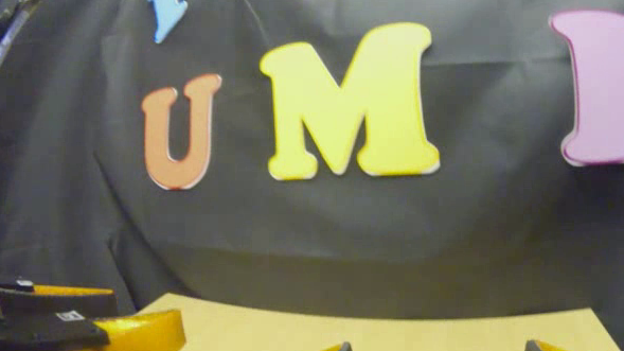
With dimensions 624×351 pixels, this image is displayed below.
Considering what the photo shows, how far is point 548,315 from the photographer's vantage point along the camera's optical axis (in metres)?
0.497

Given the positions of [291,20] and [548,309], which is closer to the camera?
[548,309]

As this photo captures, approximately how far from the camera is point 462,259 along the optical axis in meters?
0.552

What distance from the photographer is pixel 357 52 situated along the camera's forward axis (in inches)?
23.28

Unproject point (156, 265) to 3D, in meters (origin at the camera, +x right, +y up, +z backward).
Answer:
(-0.458, -0.251, -0.881)

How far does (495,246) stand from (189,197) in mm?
679

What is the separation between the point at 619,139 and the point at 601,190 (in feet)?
0.346

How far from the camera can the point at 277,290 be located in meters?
0.737

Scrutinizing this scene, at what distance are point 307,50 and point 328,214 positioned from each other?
0.352 m

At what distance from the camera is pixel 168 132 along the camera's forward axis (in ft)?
2.628

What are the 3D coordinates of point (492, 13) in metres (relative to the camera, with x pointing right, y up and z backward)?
(0.269, 0.326, -0.478)

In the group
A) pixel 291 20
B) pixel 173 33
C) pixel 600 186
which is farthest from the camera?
pixel 173 33

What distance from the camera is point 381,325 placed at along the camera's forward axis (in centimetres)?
62.4

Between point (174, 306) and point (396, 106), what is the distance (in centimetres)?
81.3

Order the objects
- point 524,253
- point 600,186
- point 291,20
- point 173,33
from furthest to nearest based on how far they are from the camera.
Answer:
point 173,33
point 291,20
point 524,253
point 600,186

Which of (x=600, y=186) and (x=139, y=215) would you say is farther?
(x=139, y=215)

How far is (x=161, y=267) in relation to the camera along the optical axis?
0.877 metres

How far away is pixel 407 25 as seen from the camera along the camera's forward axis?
54.5 centimetres

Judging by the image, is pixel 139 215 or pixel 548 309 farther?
pixel 139 215

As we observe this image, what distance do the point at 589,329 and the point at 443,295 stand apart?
29.3 cm

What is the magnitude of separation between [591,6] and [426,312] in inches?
28.48

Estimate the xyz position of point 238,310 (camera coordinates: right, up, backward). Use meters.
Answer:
(-0.203, -0.357, -0.800)

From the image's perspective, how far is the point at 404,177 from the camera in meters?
0.578
